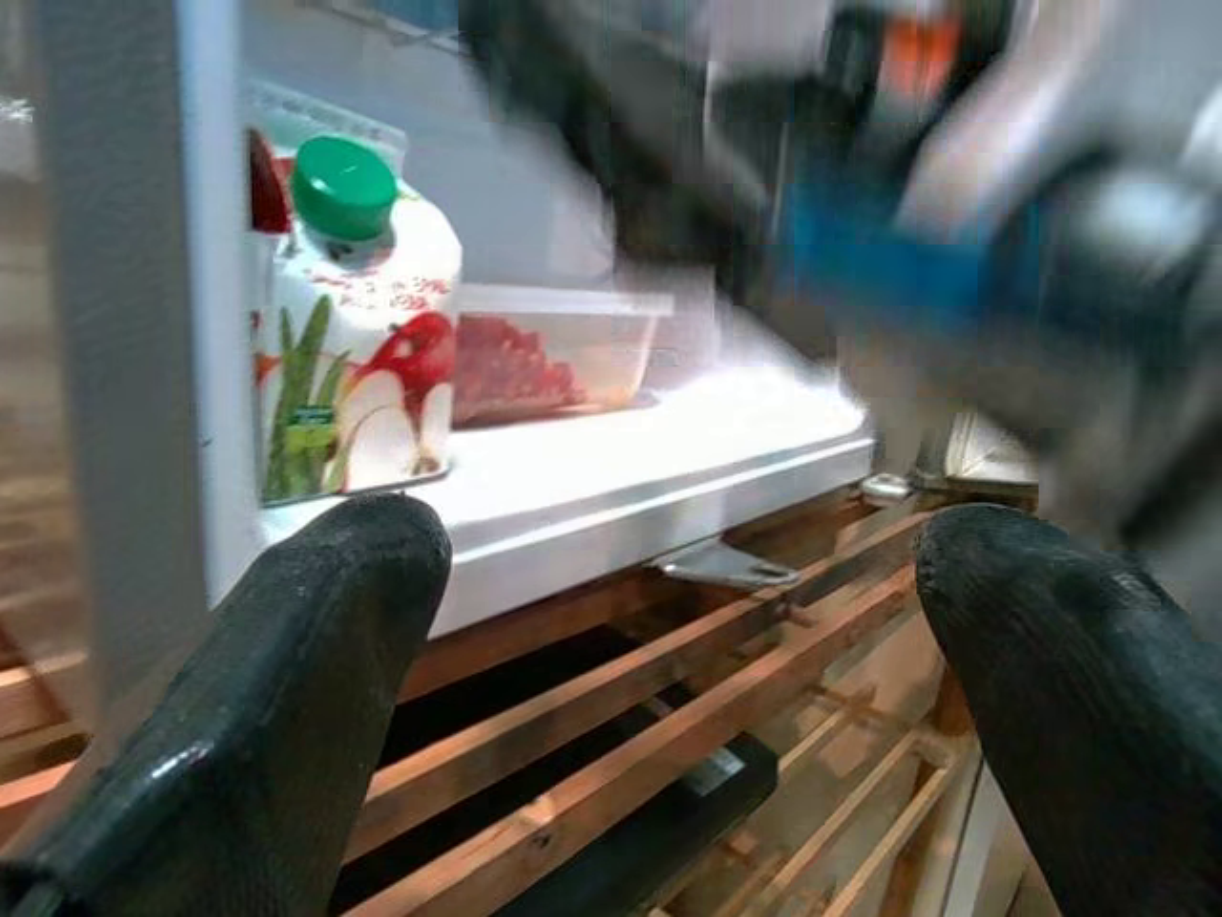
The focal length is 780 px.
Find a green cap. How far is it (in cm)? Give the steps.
Position in the image: (346, 190)
Edges: (292, 176), (394, 201)
Apparent size = sqrt((394 - 292)**2 + (201 - 176)**2) = 105 px
Physical size ~ 2.7 cm
Depth = focal length * physical size / apparent size = 780 * 2.7 / 105 = 20.1 cm
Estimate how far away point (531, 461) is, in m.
0.294
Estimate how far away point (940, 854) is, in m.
0.635
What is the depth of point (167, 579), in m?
0.154
